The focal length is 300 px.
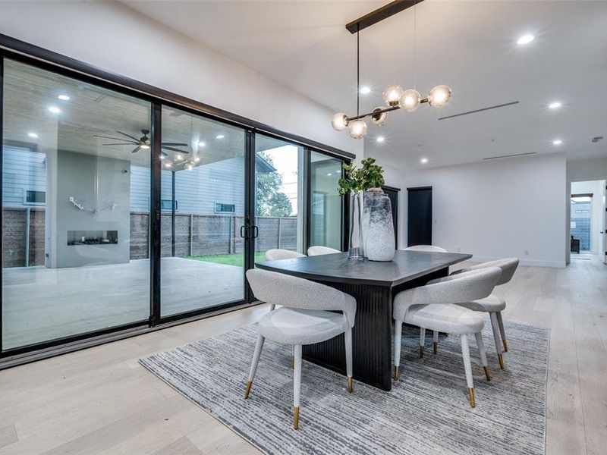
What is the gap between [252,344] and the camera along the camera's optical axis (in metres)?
2.49

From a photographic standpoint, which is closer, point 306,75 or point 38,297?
point 38,297

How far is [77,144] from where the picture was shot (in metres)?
2.47

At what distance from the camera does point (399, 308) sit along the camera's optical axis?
5.96 feet

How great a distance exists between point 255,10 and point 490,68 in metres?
2.73

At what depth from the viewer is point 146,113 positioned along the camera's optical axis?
9.23ft

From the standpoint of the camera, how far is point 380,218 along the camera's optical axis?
7.45 ft

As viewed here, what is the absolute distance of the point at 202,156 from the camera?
336cm

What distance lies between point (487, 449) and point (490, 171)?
8533mm

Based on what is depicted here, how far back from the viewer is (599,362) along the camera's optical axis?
225 centimetres

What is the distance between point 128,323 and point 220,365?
1.18 metres

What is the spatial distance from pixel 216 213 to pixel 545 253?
8.10 metres

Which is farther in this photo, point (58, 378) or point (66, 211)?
point (66, 211)

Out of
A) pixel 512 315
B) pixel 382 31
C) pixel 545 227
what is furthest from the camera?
pixel 545 227

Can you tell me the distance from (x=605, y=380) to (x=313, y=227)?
11.7ft

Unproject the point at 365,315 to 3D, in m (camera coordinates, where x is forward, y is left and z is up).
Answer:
(1.89, -0.38, -0.55)

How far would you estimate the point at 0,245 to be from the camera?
6.60ft

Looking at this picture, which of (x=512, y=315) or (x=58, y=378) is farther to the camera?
(x=512, y=315)

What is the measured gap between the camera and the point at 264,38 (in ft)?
9.82

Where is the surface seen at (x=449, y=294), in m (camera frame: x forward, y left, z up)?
(1.70, -0.81, -0.37)

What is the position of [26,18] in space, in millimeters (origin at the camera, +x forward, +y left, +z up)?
(2080, 1938, 1463)

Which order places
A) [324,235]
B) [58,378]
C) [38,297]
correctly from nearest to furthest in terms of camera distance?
[58,378]
[38,297]
[324,235]

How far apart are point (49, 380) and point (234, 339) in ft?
4.10
